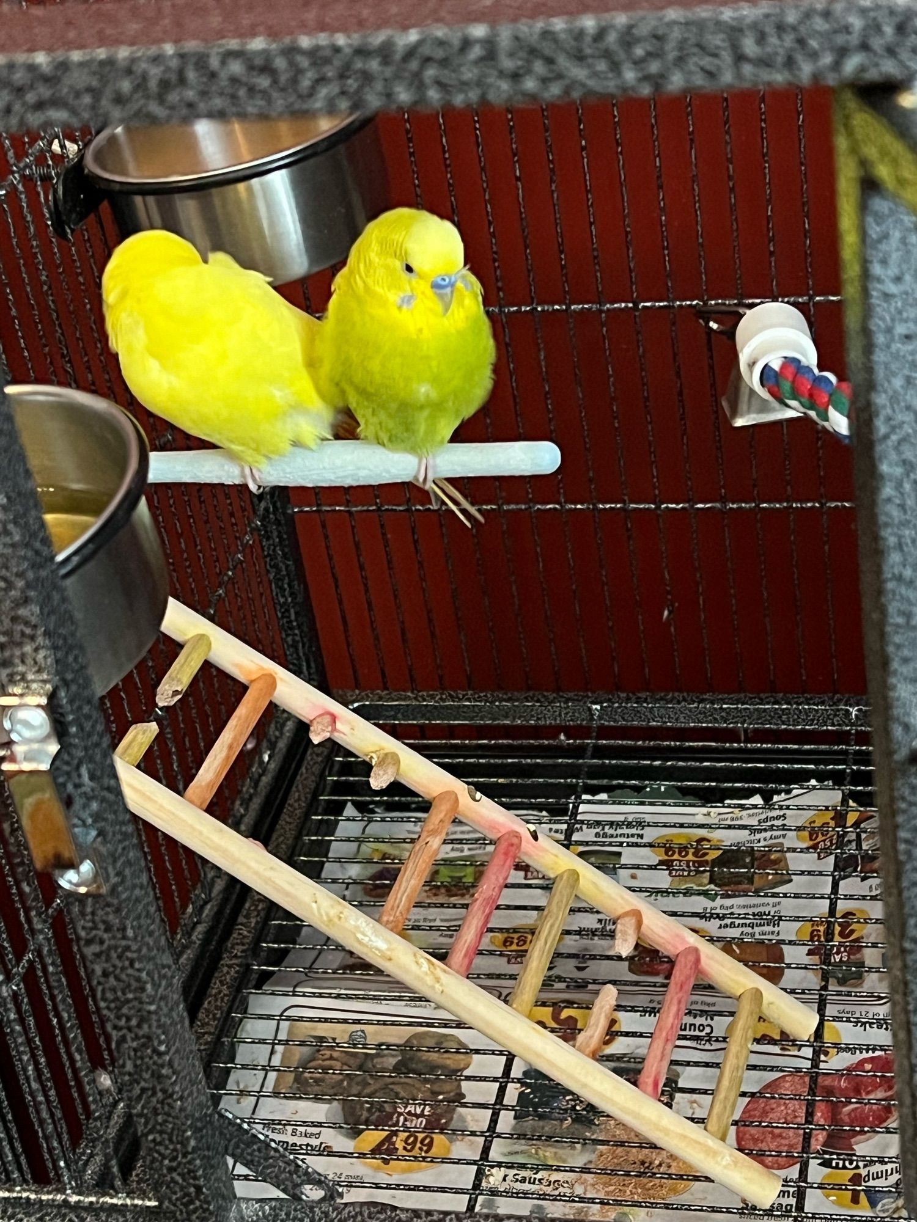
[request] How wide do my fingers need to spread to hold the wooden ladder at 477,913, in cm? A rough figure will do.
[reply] ~9 cm
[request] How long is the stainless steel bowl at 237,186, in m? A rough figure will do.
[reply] ~0.14 m
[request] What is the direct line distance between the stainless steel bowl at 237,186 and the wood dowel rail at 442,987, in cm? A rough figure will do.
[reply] ~35 cm
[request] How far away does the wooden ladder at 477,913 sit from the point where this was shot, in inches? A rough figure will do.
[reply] ~37 in
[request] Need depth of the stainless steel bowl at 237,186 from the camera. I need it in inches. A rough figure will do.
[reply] ~36 in
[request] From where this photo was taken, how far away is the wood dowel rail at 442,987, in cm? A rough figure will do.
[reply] ~89 cm
